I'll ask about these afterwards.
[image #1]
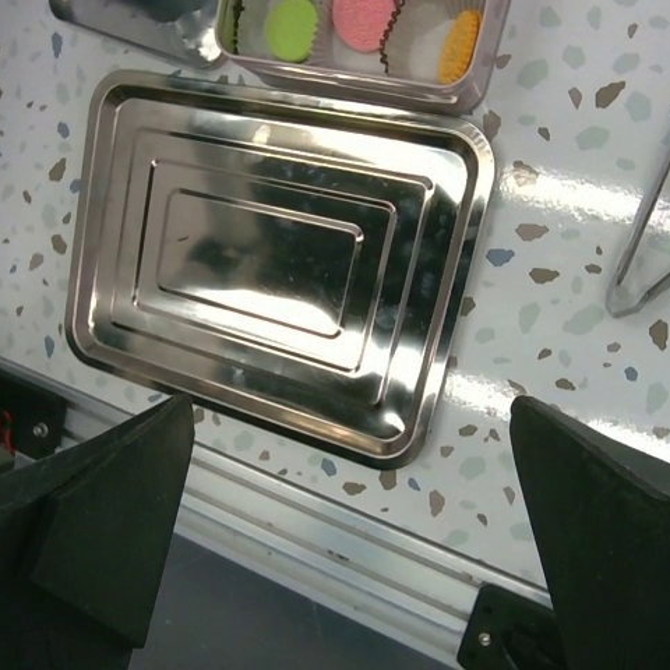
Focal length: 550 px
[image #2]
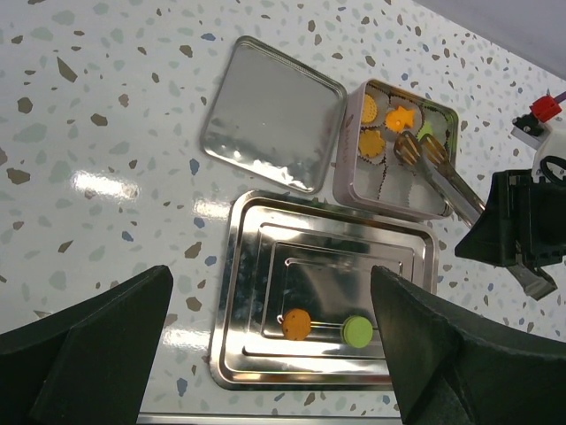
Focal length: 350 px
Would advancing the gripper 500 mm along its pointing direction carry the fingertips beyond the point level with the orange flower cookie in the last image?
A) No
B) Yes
B
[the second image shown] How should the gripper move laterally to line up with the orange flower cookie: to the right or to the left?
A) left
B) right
B
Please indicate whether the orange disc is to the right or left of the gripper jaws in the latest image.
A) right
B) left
A
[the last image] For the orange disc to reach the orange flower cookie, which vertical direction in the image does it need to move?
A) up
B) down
A
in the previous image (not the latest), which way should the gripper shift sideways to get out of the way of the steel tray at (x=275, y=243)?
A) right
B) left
A
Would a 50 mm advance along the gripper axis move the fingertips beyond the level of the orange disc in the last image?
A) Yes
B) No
B
